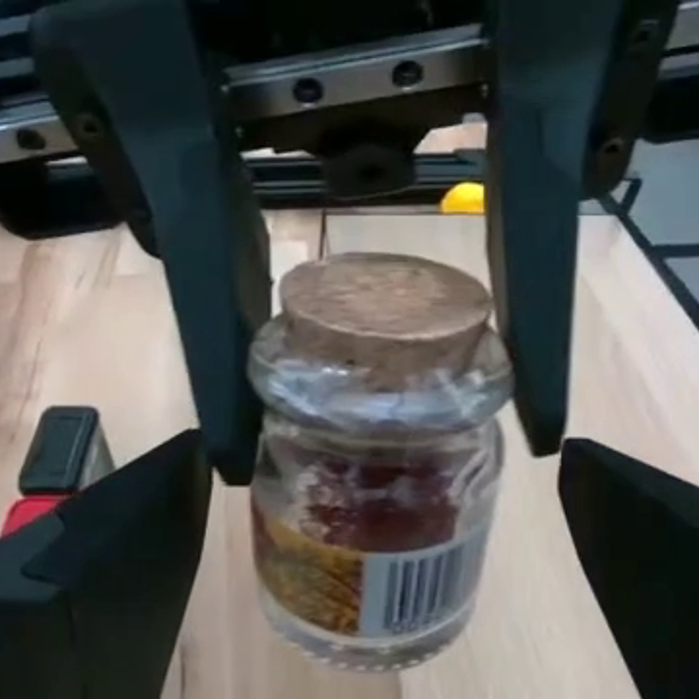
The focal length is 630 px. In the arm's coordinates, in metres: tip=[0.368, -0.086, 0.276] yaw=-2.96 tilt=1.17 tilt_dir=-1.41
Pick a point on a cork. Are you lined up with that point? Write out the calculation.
Cork: pixel (387, 311)
Where the gripper would land if lowered straight down: (391, 461)
Error right in the image: about -0.004 m
Error up in the image: about -0.002 m
Image right, in the arm's axes = (cos(yaw), sin(yaw)) = (cos(-2.96), sin(-2.96)) = (-0.984, -0.181)
Image up, in the arm's axes = (-sin(yaw), cos(yaw)) = (0.181, -0.984)
Move = error right * image right + error up * image up = -0.004 * (-0.984, -0.181) + (-0.002) * (0.181, -0.984) = (0.004, 0.003) m
Target = tip + move = (0.368, -0.086) + (0.004, 0.003) = (0.372, -0.083) m
Length of the move = sqrt(0.004^2 + 0.003^2) = 0.005 m
Lined up (within 0.02 m)? 0.005 < 0.02, so yes
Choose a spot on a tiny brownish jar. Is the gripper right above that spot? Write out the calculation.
Tiny brownish jar: pixel (381, 375)
Where the gripper would land if lowered straight down: (391, 461)
Error right in the image: about -0.005 m
Error up in the image: about -0.012 m (as if seen from straight overhead; perspective puts the point's pixel above the landing spot)
Image right, in the arm's axes = (cos(yaw), sin(yaw)) = (cos(-2.96), sin(-2.96)) = (-0.984, -0.181)
Image up, in the arm's axes = (-sin(yaw), cos(yaw)) = (0.181, -0.984)
Move = error right * image right + error up * image up = -0.005 * (-0.984, -0.181) + (-0.012) * (0.181, -0.984) = (0.003, 0.013) m
Target = tip + move = (0.368, -0.086) + (0.003, 0.013) = (0.371, -0.073) m
Length of the move = sqrt(0.003^2 + 0.013^2) = 0.013 m
Lined up (within 0.02 m)? 0.013 < 0.02, so yes
